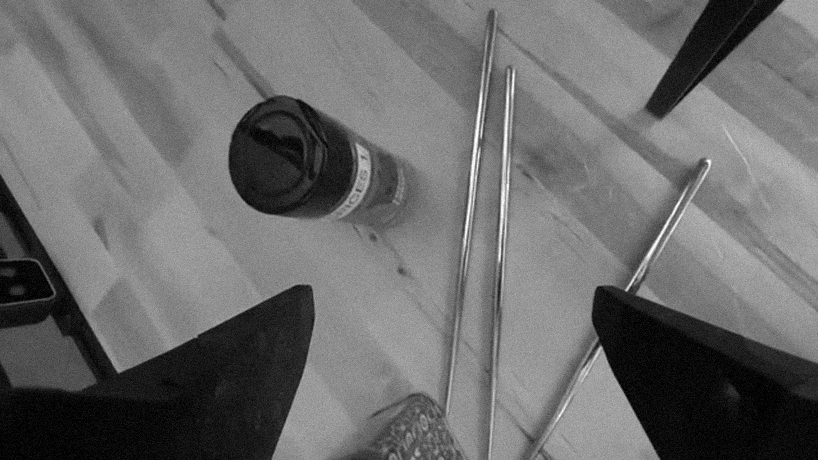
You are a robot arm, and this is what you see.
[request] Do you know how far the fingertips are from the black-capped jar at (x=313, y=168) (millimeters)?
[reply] around 75 mm
